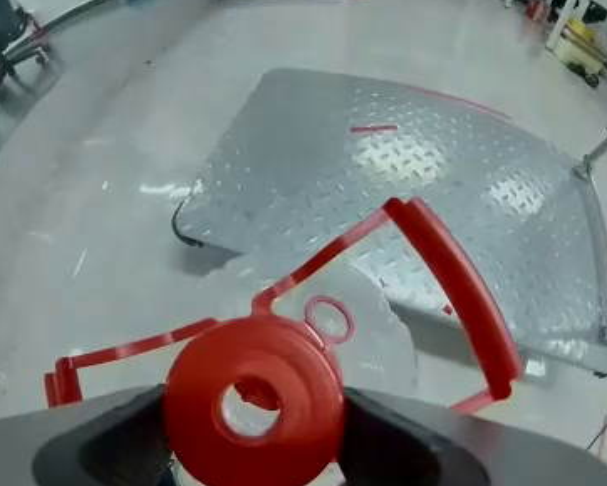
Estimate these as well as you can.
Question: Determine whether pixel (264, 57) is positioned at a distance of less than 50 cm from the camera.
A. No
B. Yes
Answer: A

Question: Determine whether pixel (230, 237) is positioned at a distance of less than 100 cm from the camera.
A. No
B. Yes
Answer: B

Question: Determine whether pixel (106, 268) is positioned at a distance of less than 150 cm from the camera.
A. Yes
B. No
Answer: A

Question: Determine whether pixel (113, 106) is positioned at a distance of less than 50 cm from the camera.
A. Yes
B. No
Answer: B

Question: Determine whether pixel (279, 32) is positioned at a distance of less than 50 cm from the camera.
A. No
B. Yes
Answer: A

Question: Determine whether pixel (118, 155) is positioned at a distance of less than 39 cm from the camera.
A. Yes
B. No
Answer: B

